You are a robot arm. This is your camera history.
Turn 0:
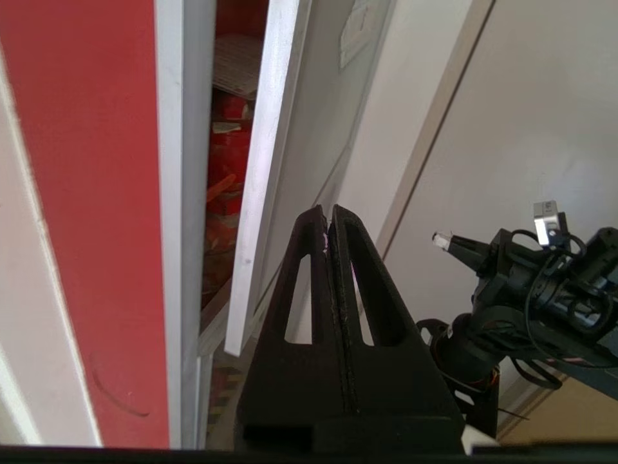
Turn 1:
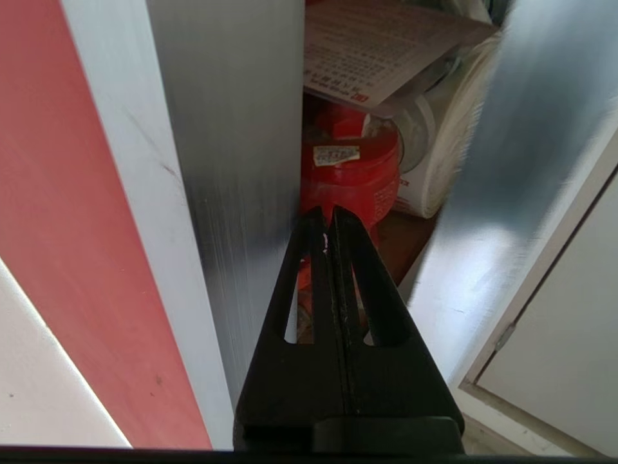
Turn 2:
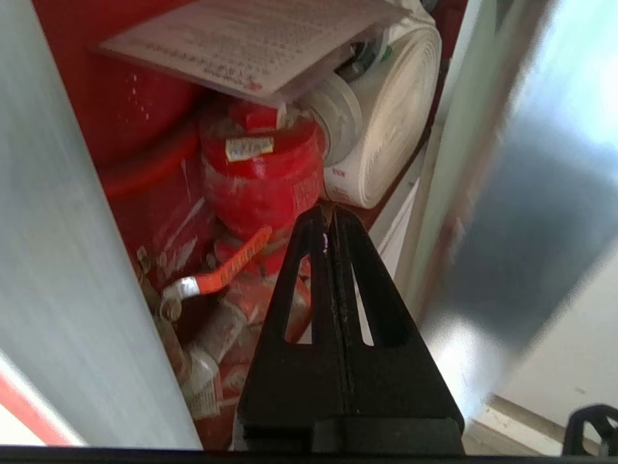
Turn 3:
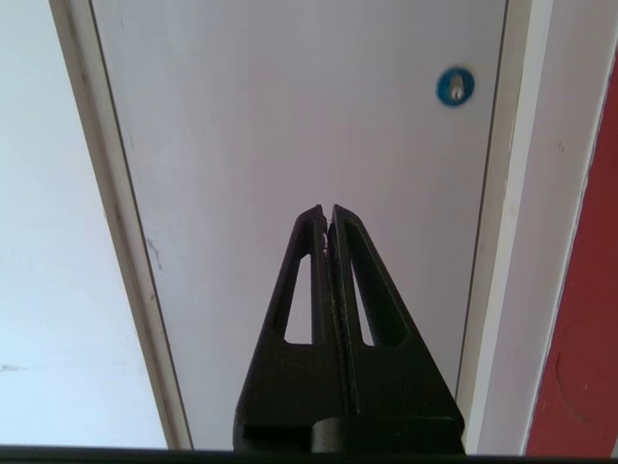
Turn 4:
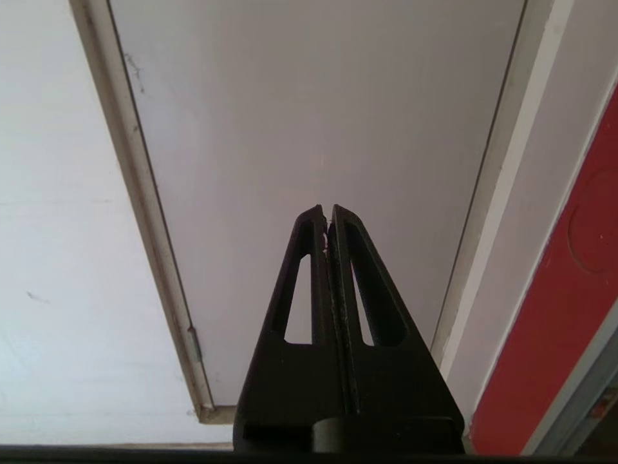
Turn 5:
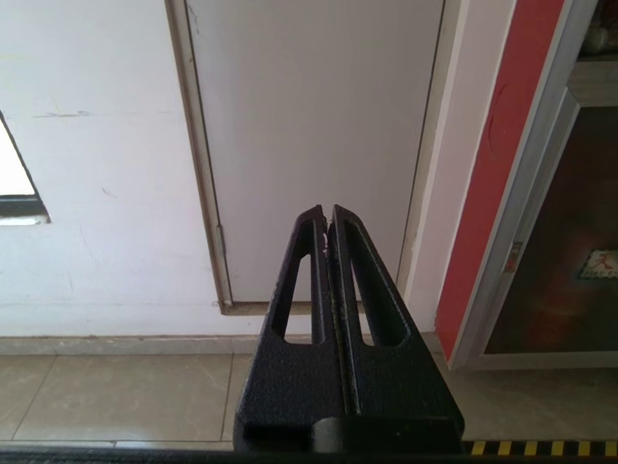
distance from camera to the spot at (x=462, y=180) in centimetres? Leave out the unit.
100.9

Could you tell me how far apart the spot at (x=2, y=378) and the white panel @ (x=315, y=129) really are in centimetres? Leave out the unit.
124.1

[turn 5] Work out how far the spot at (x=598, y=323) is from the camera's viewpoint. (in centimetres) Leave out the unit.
106.5

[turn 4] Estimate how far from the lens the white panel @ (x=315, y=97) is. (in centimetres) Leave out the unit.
56.7

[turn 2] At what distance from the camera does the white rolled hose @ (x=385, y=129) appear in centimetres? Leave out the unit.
52.1

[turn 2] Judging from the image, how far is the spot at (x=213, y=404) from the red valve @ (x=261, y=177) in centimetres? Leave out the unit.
20.8

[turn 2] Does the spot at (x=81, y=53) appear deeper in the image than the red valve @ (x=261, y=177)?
No

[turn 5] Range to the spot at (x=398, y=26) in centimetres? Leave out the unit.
84.0

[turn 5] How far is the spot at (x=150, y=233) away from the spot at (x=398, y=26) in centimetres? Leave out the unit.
75.5

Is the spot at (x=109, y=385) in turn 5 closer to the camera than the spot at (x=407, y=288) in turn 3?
No

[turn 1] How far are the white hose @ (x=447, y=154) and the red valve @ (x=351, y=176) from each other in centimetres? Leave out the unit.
19.8

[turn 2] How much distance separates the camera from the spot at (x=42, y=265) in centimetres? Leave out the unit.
9.3

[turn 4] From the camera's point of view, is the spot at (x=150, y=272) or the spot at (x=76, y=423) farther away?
spot at (x=76, y=423)

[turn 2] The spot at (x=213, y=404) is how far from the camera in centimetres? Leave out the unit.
37.1

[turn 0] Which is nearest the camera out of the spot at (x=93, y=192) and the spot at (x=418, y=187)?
spot at (x=93, y=192)

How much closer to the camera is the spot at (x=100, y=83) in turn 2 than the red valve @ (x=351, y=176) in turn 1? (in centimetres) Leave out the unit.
6.0

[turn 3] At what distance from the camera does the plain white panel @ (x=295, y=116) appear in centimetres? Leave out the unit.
55.9

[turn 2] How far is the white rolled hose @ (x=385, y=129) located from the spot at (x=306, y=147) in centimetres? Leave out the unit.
22.3

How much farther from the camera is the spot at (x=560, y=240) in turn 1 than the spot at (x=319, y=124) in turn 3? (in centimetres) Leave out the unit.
25.6

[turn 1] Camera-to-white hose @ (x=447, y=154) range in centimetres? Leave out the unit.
48.9

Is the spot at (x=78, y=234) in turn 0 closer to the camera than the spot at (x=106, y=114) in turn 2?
No

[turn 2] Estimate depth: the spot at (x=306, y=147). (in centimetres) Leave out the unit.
32.9

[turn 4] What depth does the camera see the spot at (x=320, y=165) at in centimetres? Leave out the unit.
62.7

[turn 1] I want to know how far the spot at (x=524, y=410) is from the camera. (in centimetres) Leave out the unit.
115.0

